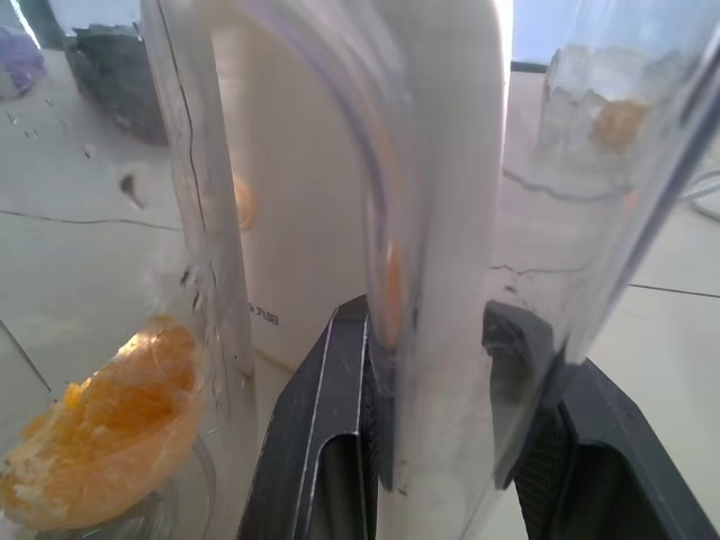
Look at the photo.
Quick one: the spot at pixel (135, 455) or the spot at pixel (289, 416), which is farther out from the camera? Answer in a sentence.
In this photo, of the spot at pixel (289, 416) and the spot at pixel (135, 455), the more distant one is the spot at pixel (135, 455).
The spot at pixel (48, 461): more than 1.9 inches from the lens or not?
yes
Camera-to-spot at pixel (329, 368) range? Answer in a sentence.
From the viewpoint of this photo, the spot at pixel (329, 368) is 2.6 inches away.
distance from camera to the spot at pixel (105, 520)? Answer in a sentence.
The estimated depth of the spot at pixel (105, 520) from the camera is 4.3 inches.
How far is the spot at pixel (369, 331) from where the picture was taken? Answer in a sentence.
Seen from the camera, the spot at pixel (369, 331) lies at a depth of 2.9 inches.
i need the depth for the spot at pixel (86, 506)
Answer in a sentence.
The spot at pixel (86, 506) has a depth from the camera of 4.1 inches.
Give me the direct distance from the spot at pixel (135, 455) to the spot at pixel (289, 416). Answer in a sentence.
The vector from the spot at pixel (135, 455) to the spot at pixel (289, 416) has a length of 2.9 inches.
How far is the spot at pixel (329, 368) away from the spot at pixel (48, 461)? Answer in a sentence.
The straight-line distance between the spot at pixel (329, 368) and the spot at pixel (48, 461) is 3.5 inches.
